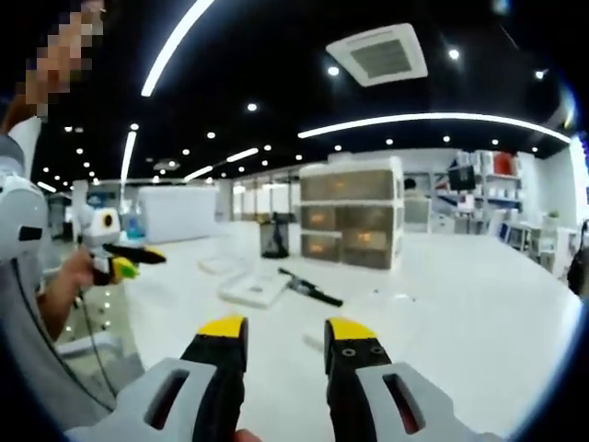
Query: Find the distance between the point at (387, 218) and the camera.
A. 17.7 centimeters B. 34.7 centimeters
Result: B
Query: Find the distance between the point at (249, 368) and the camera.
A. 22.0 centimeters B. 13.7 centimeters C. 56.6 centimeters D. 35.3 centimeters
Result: B
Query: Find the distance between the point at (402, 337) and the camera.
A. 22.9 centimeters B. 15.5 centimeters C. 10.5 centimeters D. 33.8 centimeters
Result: B
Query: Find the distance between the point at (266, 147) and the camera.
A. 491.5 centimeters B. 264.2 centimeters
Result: A
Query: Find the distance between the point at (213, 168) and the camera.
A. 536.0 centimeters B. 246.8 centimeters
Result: A
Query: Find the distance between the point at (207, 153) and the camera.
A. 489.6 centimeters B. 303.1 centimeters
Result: A
